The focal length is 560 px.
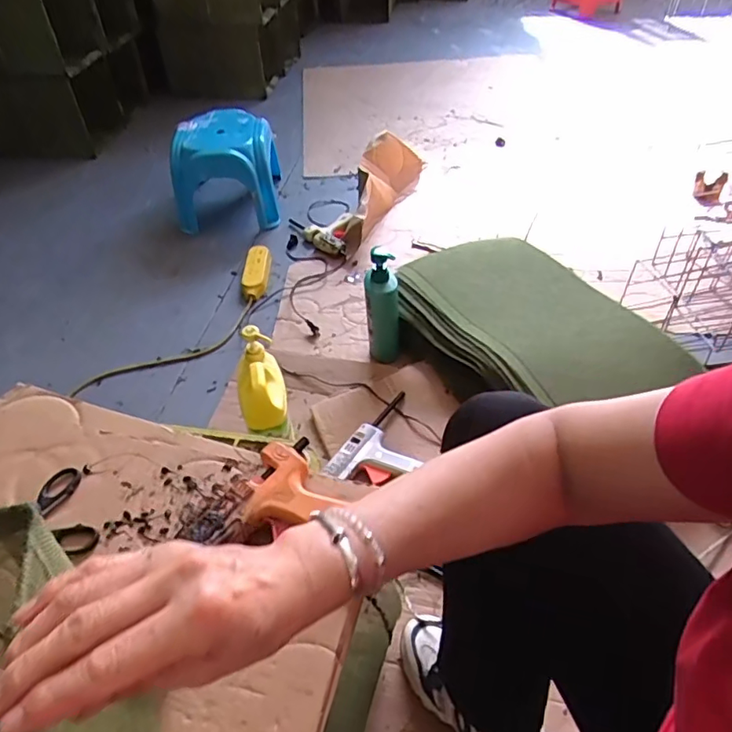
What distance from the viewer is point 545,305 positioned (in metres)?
1.060

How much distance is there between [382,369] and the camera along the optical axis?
112.1 cm

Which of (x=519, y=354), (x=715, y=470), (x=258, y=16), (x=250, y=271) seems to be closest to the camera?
(x=715, y=470)

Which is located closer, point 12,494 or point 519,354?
point 12,494

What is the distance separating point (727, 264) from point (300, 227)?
1.024 meters

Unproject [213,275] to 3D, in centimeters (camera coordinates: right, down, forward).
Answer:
(-37.9, -22.5, 138.8)

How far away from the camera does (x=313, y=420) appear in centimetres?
104.9

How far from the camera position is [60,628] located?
232mm

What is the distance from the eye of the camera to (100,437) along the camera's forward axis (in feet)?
2.099

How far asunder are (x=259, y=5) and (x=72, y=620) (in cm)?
228.7

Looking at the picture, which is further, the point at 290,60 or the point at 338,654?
the point at 290,60

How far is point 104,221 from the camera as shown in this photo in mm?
1658

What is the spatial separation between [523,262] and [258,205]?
2.506 ft

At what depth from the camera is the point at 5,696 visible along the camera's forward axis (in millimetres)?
222

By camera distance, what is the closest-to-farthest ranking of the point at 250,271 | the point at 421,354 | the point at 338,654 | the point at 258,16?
the point at 338,654
the point at 421,354
the point at 250,271
the point at 258,16

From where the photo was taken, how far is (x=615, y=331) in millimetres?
1064

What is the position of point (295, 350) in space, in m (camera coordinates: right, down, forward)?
(-0.153, -0.033, 1.216)

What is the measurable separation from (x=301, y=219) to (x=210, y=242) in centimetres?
28.9

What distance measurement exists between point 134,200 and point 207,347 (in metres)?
0.756

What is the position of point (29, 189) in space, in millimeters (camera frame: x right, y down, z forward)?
(-1081, -566, 1795)

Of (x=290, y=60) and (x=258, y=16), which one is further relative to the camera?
(x=290, y=60)

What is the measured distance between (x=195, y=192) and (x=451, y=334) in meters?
0.918

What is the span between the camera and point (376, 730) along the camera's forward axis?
2.347ft
